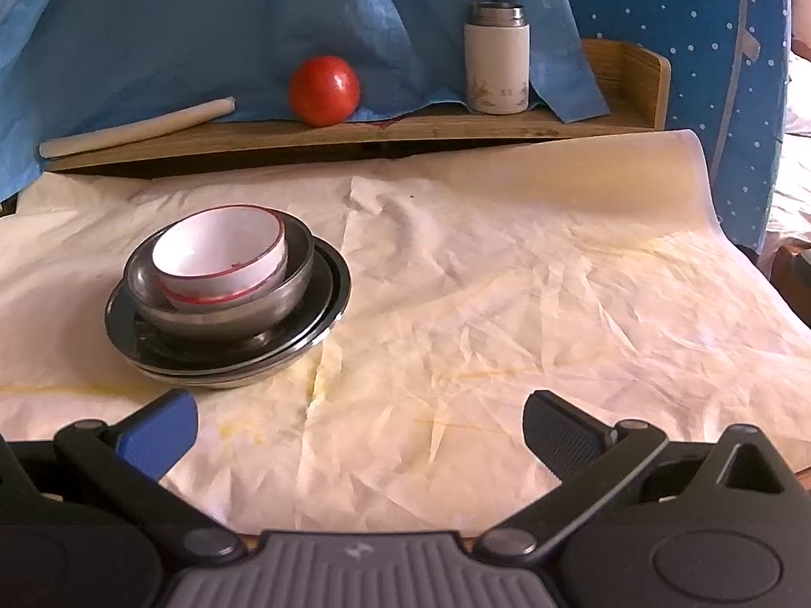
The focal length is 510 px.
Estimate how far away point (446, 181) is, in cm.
49.3
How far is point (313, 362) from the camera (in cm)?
30.9
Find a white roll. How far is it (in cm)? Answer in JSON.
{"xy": [138, 128], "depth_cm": 50.0}
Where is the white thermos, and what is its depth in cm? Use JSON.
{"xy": [497, 67], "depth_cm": 44.8}
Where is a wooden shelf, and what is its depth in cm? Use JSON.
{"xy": [389, 134], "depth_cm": 46.8}
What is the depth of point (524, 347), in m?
0.30
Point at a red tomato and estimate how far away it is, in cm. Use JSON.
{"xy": [324, 90], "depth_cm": 45.4}
